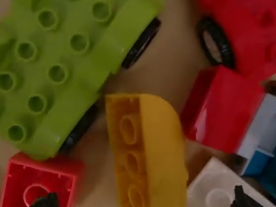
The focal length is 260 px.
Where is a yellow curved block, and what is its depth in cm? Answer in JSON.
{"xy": [154, 165], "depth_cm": 10.2}
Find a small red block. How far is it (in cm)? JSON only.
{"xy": [38, 188], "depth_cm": 12.2}
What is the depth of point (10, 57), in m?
0.115
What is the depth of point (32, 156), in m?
0.121
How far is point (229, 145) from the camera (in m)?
0.116
